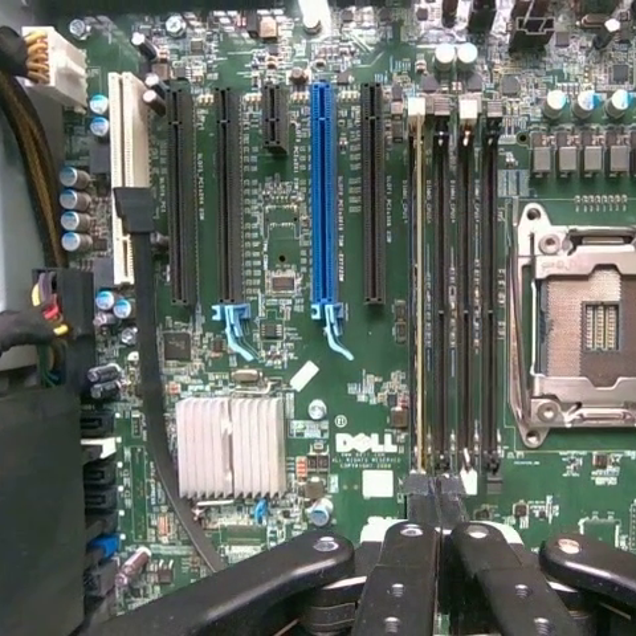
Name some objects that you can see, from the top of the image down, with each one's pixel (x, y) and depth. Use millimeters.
- white power connector: [66, 82]; 212 mm
- black expansion slot: [274, 98]; 217 mm
- black expansion slot: [227, 101]; 215 mm
- white expansion slot: [129, 117]; 211 mm
- black expansion slot: [372, 133]; 216 mm
- black expansion slot: [180, 147]; 218 mm
- black memory slot: [410, 198]; 222 mm
- black cable: [134, 206]; 205 mm
- black expansion slot: [488, 212]; 221 mm
- blue expansion slot: [326, 308]; 213 mm
- black memory slot: [465, 410]; 224 mm
- black memory slot: [439, 422]; 224 mm
- silver heatsink: [228, 447]; 224 mm

